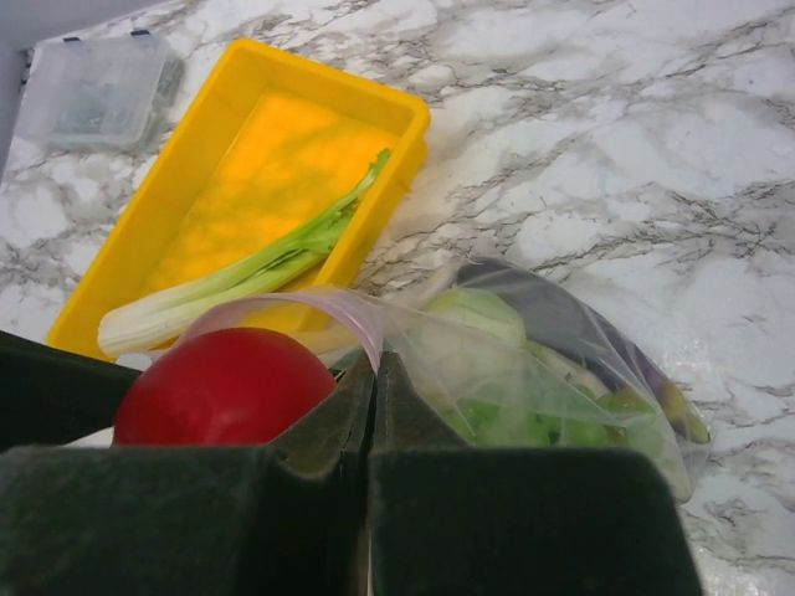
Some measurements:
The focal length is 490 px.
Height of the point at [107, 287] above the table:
4.4 cm.
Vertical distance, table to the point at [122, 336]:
4.6 cm.
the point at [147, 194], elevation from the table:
6.0 cm.
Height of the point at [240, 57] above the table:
5.6 cm.
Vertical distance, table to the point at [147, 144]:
0.0 cm.
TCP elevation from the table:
26.4 cm.
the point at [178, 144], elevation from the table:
6.1 cm.
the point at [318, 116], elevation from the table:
0.0 cm.
